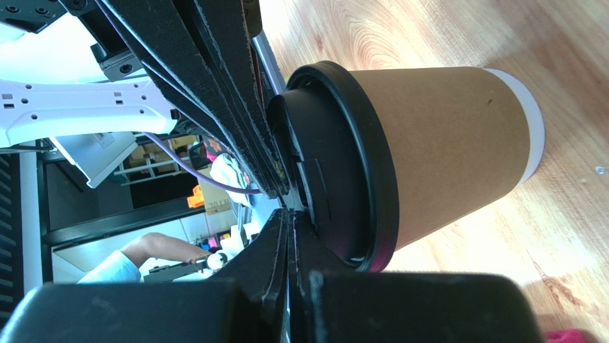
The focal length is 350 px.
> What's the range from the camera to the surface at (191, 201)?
Looking through the camera, the surface at (191, 201) is about 4132 mm away.
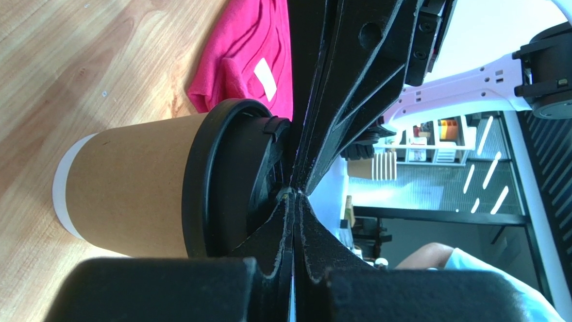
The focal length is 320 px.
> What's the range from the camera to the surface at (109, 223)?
Looking through the camera, the surface at (109, 223) is about 137 mm away.
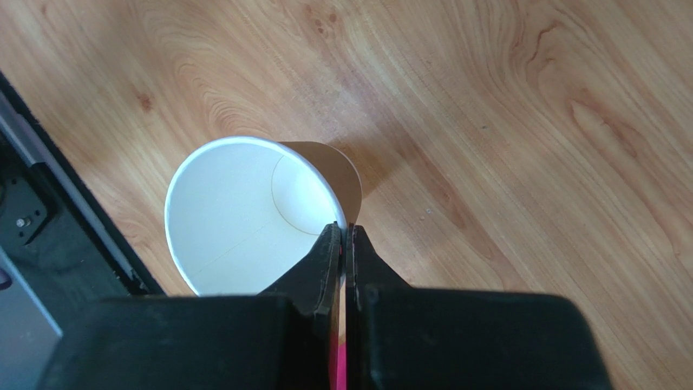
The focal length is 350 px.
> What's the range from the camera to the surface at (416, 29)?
Looking through the camera, the surface at (416, 29) is about 220 mm away.
